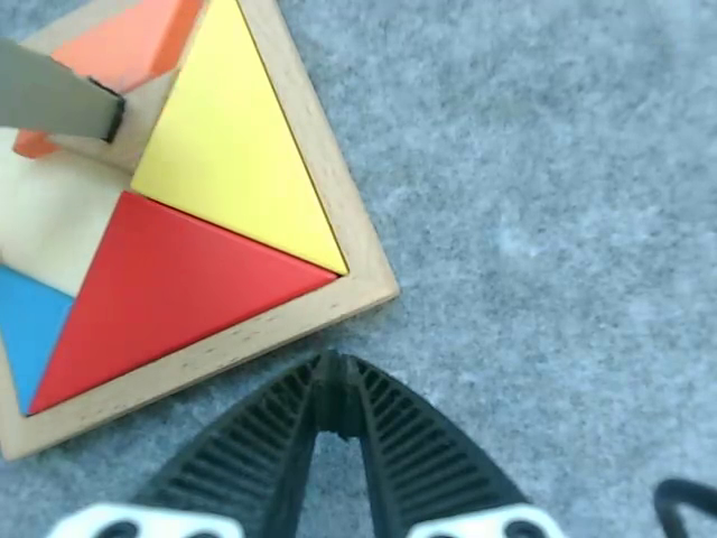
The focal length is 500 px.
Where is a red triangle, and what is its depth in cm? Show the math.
Position in the image: (173, 279)
Edge pixels: (119, 201), (184, 346)
Apparent size = sqrt((184 - 119)**2 + (346 - 201)**2) = 159 px
Actual size ~ 4.6 cm
Depth = focal length * actual size / apparent size = 500 * 4.6 / 159 = 14.5 cm
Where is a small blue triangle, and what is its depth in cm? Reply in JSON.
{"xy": [34, 308], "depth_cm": 14.4}
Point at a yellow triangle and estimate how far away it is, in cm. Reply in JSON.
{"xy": [220, 161], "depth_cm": 14.0}
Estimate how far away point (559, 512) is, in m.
0.124
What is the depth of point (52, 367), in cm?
14.0
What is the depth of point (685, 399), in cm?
12.2
